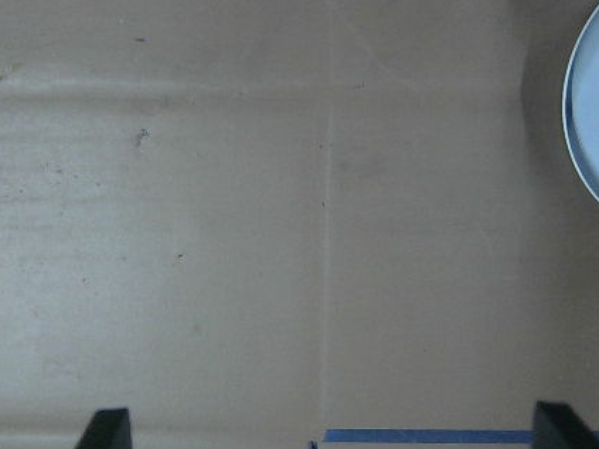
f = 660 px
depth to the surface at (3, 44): 39.6 centimeters
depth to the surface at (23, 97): 40.4 centimeters
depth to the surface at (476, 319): 44.4 centimeters
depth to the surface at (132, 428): 45.5 centimeters
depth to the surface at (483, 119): 41.5 centimeters
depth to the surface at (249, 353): 44.5 centimeters
